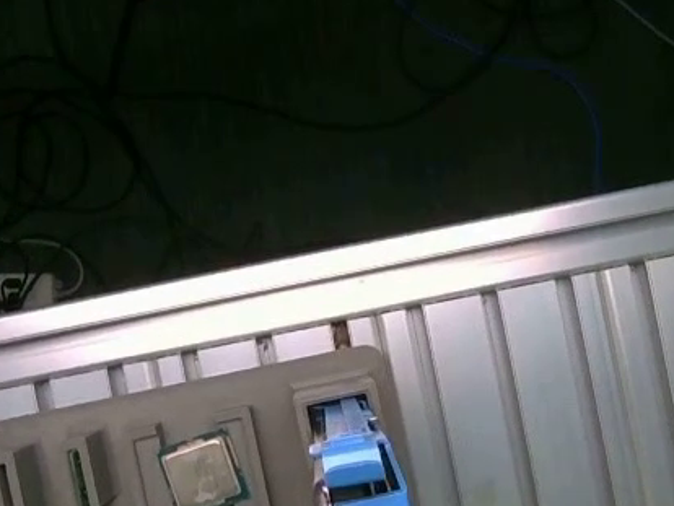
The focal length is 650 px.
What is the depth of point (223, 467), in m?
0.32
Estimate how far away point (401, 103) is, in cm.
114.6
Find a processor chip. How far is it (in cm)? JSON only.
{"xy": [205, 482], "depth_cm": 31.6}
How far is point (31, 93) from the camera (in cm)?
115.4
